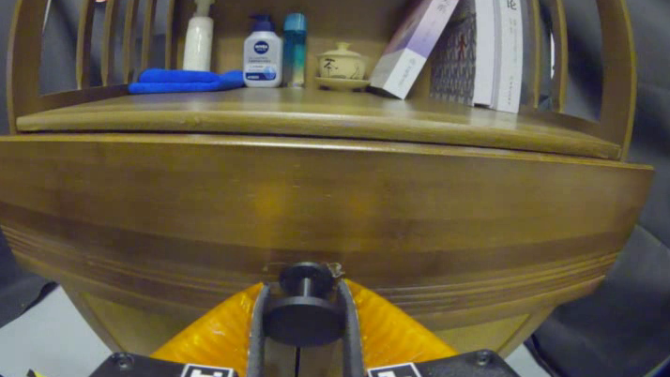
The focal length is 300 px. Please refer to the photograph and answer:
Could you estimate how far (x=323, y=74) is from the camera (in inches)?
16.06

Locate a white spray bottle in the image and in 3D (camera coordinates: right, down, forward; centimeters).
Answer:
(198, 44), at (-21.3, -26.0, 39.0)

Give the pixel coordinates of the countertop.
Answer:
[300,117]

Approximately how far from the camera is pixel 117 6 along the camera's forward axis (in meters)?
0.238

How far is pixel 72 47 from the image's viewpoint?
62.1 cm

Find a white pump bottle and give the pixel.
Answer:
[263,56]

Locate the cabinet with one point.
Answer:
(75, 61)

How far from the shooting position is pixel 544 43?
0.865ft

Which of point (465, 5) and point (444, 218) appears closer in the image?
point (444, 218)

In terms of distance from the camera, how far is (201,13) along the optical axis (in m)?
0.382

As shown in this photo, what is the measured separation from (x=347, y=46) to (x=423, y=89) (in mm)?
162

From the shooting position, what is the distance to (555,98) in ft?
0.850

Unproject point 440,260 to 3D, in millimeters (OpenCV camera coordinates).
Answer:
(64, 50, 170)

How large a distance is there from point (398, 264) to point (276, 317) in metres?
0.081

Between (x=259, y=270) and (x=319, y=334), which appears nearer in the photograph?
(x=319, y=334)

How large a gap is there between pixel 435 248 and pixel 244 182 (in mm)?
114

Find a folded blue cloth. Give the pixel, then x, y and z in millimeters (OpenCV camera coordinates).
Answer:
(183,80), at (-195, -160, 333)

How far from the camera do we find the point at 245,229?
0.153 metres

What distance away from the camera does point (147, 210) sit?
0.146 metres

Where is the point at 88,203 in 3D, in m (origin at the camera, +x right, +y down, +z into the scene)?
(-0.154, 0.014, 0.144)

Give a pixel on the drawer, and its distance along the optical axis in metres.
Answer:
[310, 212], 0.150 metres

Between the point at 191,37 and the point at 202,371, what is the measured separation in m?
0.501
